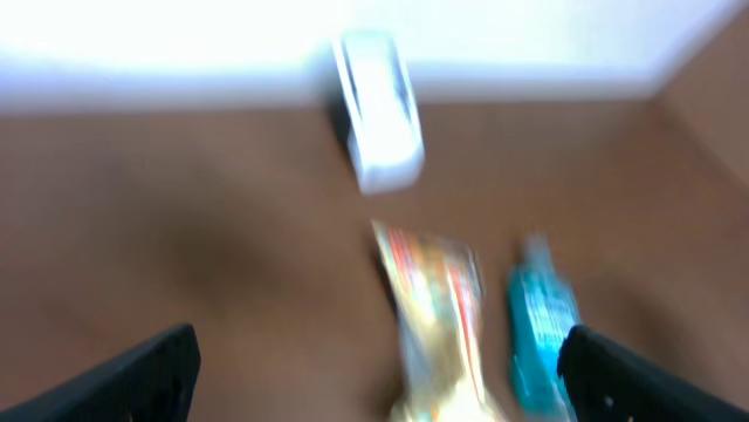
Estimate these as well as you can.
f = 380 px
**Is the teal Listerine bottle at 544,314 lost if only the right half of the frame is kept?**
No.

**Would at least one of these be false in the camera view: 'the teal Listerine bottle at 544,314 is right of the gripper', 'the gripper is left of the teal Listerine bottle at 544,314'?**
No.

